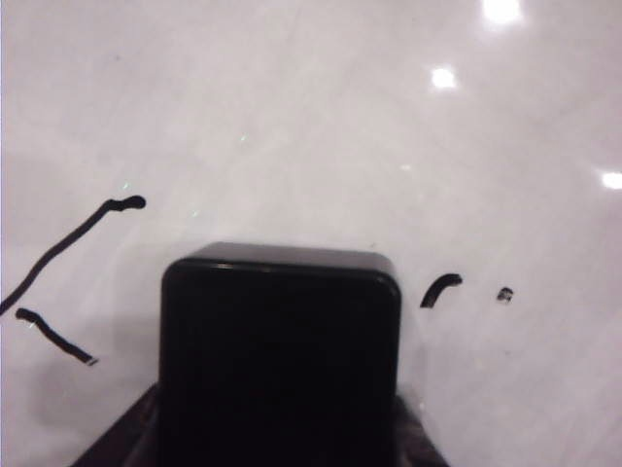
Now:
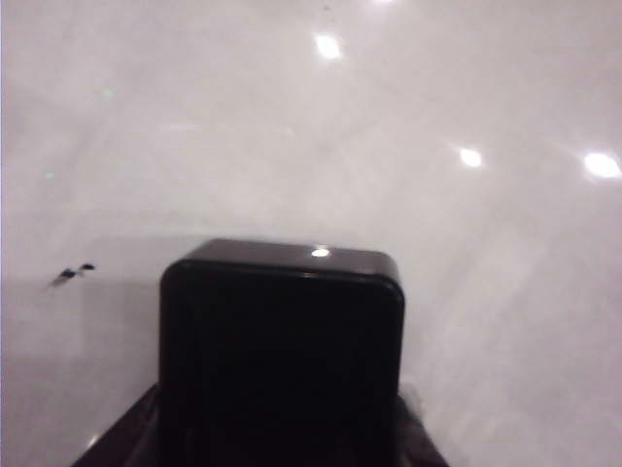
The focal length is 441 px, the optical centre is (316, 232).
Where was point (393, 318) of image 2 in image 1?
on the gripper
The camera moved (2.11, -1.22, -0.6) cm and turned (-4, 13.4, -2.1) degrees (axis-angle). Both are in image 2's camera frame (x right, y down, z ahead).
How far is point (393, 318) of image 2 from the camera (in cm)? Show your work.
In image 1: it moves with the camera, so can't triangulate
Depth by eye ≈ 9.8 cm
